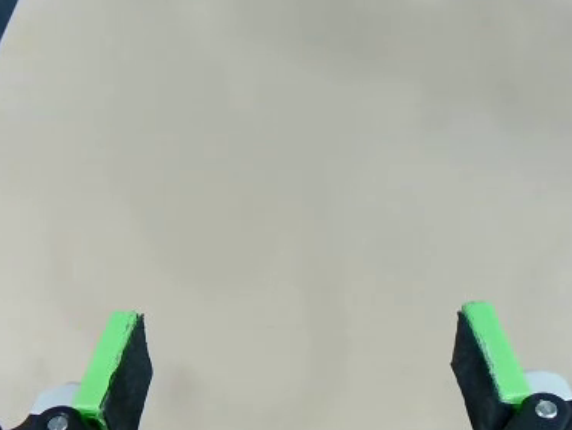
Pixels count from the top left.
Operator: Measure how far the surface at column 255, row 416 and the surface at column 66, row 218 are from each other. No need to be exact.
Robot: 19 cm.
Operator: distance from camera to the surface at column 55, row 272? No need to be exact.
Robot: 36 cm.
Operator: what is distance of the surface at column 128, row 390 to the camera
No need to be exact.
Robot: 12 cm.
